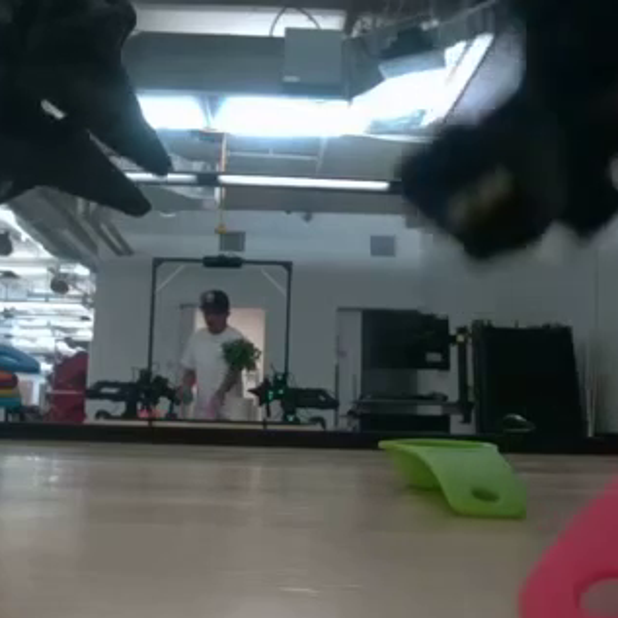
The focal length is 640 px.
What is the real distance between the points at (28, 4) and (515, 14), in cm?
20.1
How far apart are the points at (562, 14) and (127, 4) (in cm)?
22.4
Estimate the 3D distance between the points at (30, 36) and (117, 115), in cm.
4.7
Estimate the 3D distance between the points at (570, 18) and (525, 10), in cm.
1.6
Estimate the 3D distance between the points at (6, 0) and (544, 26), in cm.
23.0
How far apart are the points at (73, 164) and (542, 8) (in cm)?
22.0
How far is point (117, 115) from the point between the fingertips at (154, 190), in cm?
3.9
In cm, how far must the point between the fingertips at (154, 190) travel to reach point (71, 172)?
4.2
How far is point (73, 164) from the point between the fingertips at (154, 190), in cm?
4.4
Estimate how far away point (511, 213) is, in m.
0.275
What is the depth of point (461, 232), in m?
0.282
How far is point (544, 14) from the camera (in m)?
0.227
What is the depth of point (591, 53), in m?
0.228
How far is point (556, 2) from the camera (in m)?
0.223
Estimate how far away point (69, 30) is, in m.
0.275
